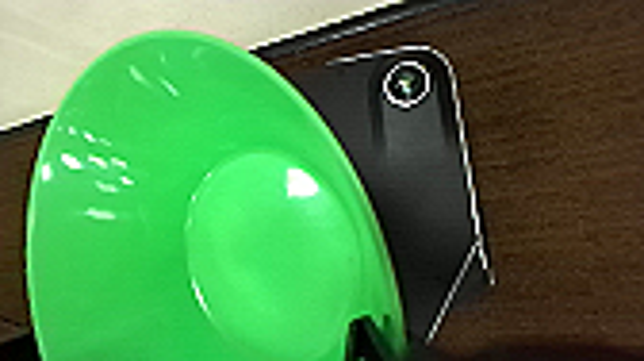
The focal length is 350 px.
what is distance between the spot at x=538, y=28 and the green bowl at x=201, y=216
The spot at x=538, y=28 and the green bowl at x=201, y=216 are 66 cm apart.
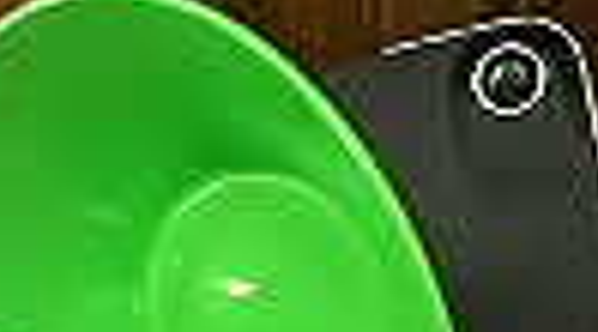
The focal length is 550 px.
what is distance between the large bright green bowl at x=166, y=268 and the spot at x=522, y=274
The large bright green bowl at x=166, y=268 and the spot at x=522, y=274 are 35 cm apart.
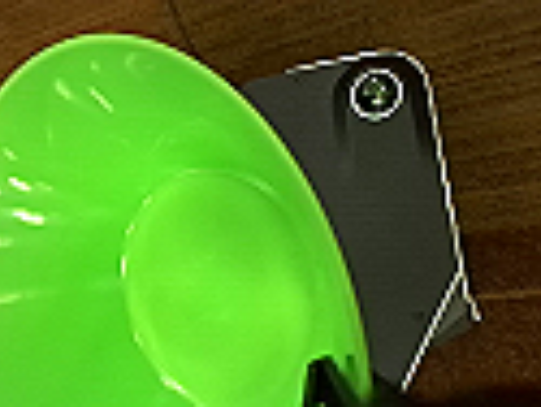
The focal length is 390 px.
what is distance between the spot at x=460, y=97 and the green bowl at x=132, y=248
The spot at x=460, y=97 and the green bowl at x=132, y=248 are 63 cm apart.
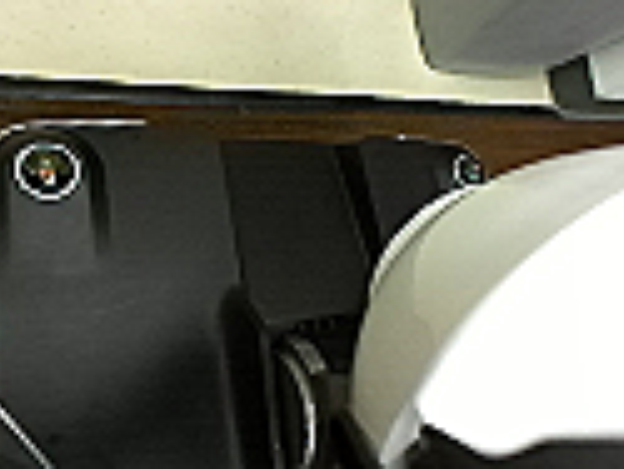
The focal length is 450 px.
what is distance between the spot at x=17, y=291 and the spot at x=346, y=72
The spot at x=17, y=291 and the spot at x=346, y=72 are 72 cm apart.
